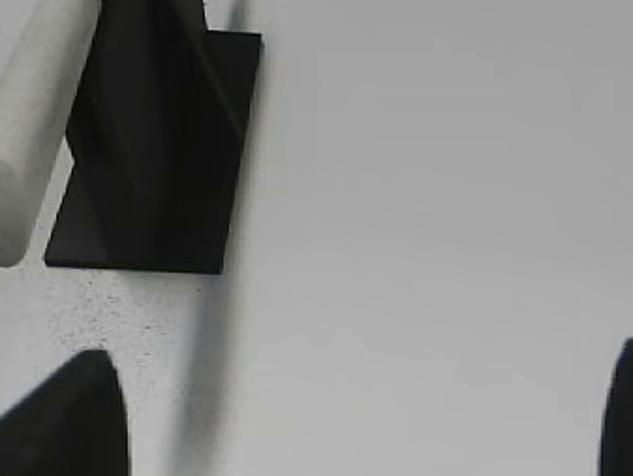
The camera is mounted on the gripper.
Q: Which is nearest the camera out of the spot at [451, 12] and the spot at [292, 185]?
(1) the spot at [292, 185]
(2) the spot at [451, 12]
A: (1) the spot at [292, 185]
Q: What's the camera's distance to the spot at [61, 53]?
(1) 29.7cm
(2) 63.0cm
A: (1) 29.7cm
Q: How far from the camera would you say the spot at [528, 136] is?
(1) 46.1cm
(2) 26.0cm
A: (1) 46.1cm
